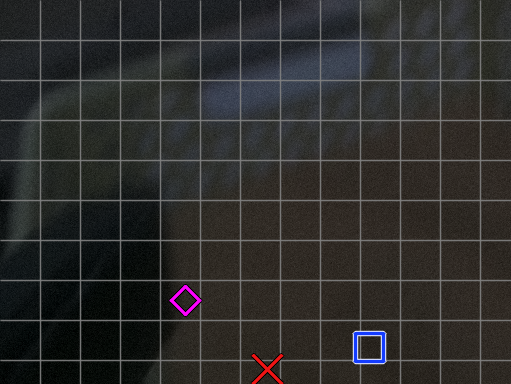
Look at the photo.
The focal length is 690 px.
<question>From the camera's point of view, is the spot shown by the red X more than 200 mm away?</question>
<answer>yes</answer>
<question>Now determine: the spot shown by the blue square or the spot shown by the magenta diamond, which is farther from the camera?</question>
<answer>Of the spot shown by the blue square and the spot shown by the magenta diamond, the more distant from the viewpoint is the spot shown by the magenta diamond.</answer>
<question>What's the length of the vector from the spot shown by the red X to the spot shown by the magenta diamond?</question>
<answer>The 3D distance between the spot shown by the red X and the spot shown by the magenta diamond comes to 50 mm.</answer>
